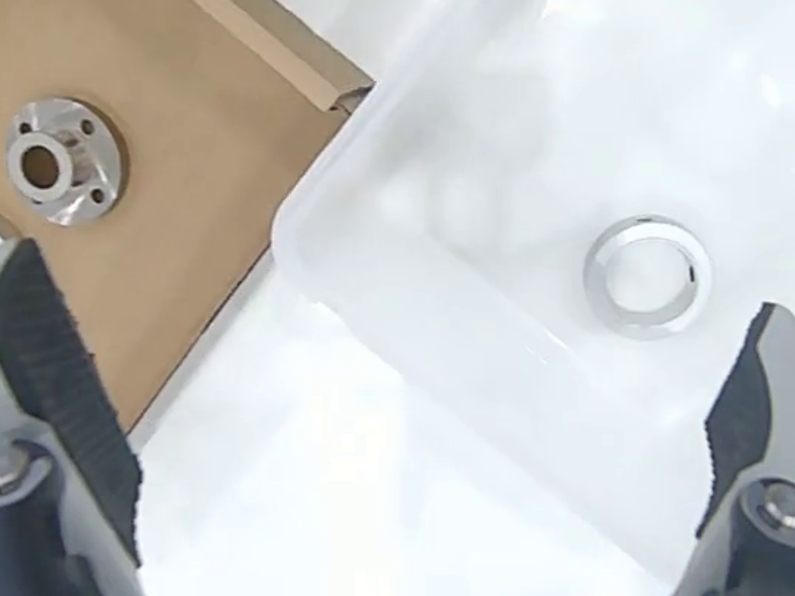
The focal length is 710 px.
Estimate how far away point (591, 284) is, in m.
0.293
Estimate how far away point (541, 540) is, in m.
0.336
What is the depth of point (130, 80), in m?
0.297
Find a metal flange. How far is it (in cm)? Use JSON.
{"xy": [59, 168], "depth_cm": 30.2}
